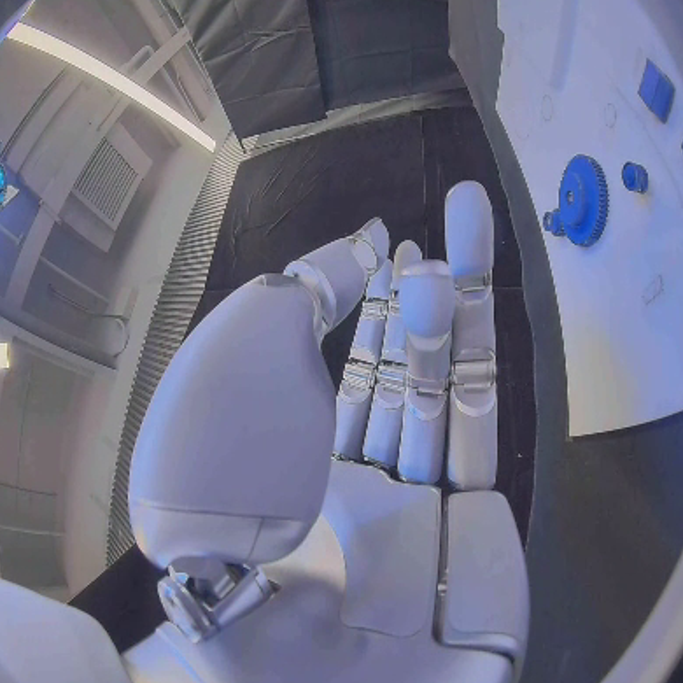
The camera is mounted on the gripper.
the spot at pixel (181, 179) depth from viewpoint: 141.6cm
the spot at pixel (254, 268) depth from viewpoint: 91.8cm
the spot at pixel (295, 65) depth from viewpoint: 79.8cm
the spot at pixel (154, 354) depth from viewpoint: 99.9cm
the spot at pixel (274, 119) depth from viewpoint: 102.9cm
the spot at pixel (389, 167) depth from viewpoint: 85.8cm
